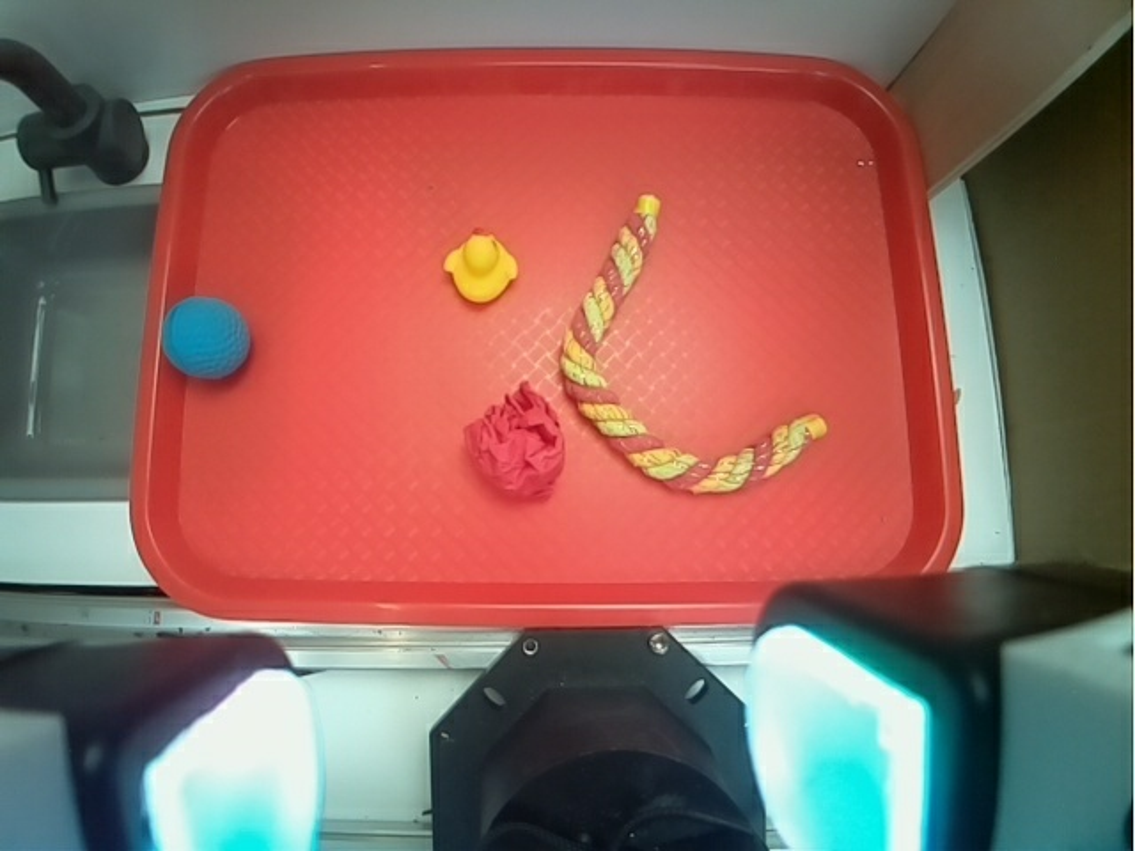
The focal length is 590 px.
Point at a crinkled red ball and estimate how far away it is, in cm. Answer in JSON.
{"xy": [516, 444], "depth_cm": 25.8}
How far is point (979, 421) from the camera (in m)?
0.295
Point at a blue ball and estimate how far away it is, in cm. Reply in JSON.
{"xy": [208, 337], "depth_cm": 27.2}
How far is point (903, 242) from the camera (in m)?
0.292
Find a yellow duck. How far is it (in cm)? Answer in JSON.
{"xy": [479, 268], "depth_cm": 28.4}
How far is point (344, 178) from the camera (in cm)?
30.4
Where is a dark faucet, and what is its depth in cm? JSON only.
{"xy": [73, 124], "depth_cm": 28.2}
